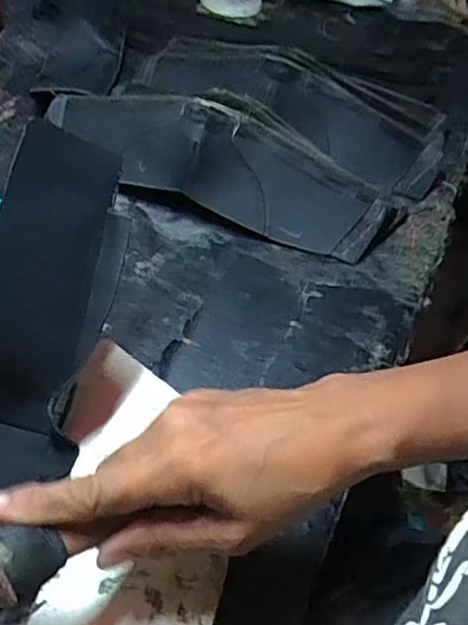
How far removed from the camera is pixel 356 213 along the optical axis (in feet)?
1.78

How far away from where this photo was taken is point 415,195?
2.026 feet

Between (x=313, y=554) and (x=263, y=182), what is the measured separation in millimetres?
318

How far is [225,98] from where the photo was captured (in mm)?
574

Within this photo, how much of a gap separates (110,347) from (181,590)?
0.553 feet

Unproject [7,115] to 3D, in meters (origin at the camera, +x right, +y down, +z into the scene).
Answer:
(-0.236, -0.202, 0.611)

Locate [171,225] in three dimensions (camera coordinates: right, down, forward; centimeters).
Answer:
(-5.8, -7.5, 53.6)

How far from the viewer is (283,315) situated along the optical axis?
47.8 cm

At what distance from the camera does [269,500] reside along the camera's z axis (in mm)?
243

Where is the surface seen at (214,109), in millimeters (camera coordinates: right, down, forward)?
(-20, -171, 531)

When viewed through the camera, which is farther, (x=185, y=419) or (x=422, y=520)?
(x=422, y=520)

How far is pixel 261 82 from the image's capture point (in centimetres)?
61.1

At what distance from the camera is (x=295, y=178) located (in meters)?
0.54

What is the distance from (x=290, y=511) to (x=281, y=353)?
20.6 centimetres

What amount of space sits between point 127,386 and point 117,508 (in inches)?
5.95

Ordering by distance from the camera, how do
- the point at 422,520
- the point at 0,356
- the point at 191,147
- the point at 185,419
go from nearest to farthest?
1. the point at 185,419
2. the point at 0,356
3. the point at 422,520
4. the point at 191,147

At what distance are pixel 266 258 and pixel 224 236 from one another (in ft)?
0.14

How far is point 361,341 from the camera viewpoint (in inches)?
18.70

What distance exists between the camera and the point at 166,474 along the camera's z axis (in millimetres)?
232

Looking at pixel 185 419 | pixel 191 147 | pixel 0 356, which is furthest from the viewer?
pixel 191 147

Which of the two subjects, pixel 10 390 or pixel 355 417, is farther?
pixel 10 390

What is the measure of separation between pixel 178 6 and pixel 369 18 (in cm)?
26.1
